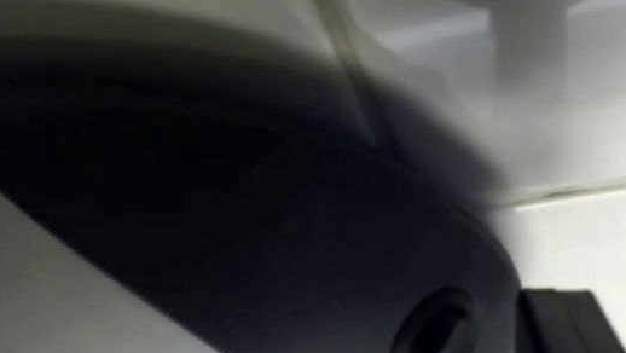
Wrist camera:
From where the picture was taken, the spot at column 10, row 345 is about 146 millimeters away.
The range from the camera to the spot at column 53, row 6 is 150 millimeters.
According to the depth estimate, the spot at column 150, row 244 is 149 millimeters from the camera.
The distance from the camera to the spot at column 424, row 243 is 167 millimeters.
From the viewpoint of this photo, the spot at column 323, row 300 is 158 millimeters away.
